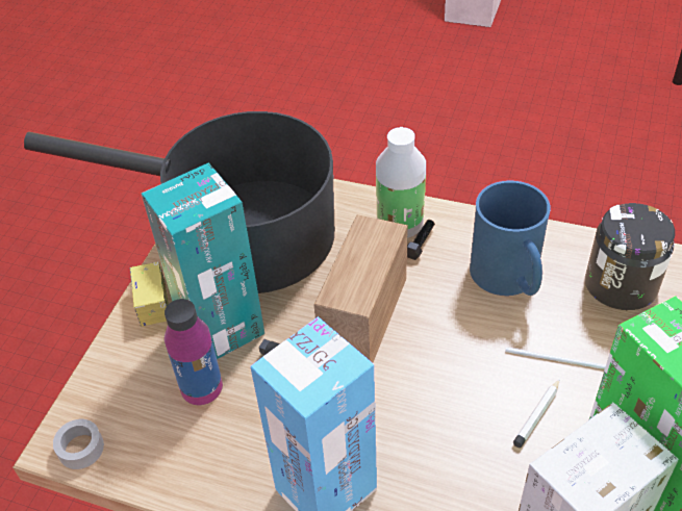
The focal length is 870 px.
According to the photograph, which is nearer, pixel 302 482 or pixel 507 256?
pixel 302 482

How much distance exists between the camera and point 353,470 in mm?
776

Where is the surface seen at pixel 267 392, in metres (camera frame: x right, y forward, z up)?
(-0.059, 0.695, -0.110)

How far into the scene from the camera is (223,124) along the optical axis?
106.5cm

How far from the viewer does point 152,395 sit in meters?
0.924

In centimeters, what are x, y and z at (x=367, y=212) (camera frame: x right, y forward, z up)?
(3.3, 109.8, 5.4)

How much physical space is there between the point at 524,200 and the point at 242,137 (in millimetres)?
356

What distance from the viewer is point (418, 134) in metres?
2.209

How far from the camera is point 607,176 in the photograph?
207.5cm

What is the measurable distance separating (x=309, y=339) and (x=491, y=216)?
0.377 m

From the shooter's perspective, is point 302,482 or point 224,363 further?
point 224,363

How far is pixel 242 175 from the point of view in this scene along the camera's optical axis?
1.130 metres

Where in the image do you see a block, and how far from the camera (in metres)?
(364, 283), 0.898 metres

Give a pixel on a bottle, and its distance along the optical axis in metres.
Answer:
(401, 182), 0.997 metres

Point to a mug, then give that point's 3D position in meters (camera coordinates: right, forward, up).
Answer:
(509, 249), at (0.181, 0.941, 0.007)

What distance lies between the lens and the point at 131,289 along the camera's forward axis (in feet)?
3.371

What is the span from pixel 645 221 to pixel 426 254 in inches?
9.78

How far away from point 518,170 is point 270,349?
130.6cm

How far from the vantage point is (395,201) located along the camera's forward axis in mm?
1020
